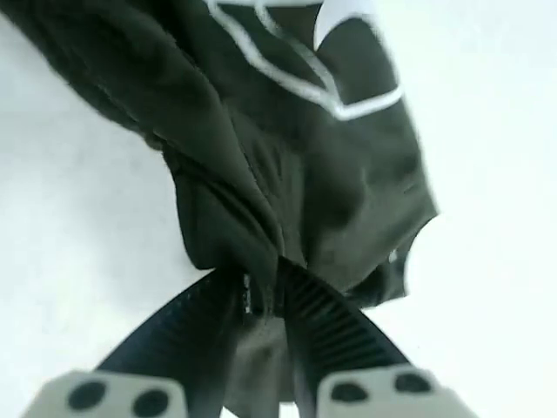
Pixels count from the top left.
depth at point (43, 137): 156 mm
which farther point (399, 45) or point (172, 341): point (399, 45)
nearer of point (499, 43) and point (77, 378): point (77, 378)
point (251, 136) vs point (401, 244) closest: point (251, 136)
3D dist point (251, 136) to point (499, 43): 135 mm
